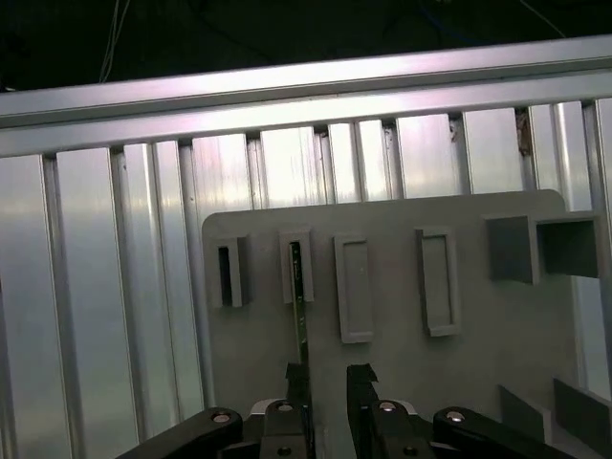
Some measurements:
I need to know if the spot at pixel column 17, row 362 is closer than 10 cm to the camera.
no
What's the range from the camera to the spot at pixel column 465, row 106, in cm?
approximately 22.2 cm
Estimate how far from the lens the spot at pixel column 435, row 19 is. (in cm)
approximately 104.0 cm
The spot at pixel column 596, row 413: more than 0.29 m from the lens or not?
no
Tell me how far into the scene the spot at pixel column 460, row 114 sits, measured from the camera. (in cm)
approximately 22.3 cm
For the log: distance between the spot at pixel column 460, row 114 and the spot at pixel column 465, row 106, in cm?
approximately 0.5 cm
